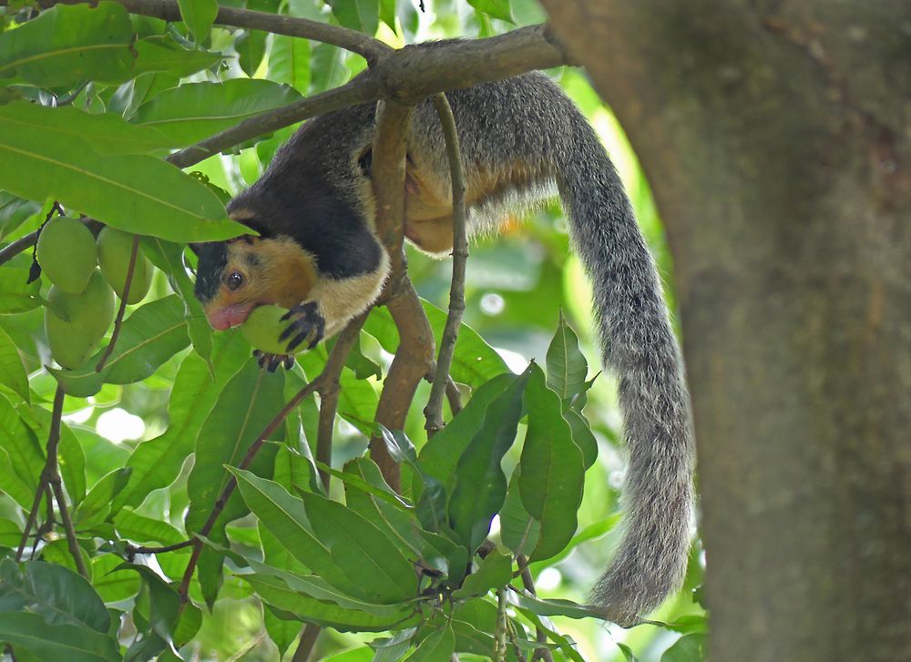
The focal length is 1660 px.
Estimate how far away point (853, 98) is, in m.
0.63
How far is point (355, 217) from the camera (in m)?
1.44
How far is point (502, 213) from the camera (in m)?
1.56
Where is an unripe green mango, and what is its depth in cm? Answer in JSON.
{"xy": [78, 320], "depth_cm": 100.8}
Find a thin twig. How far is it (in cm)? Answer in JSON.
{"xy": [456, 268], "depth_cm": 111.5}
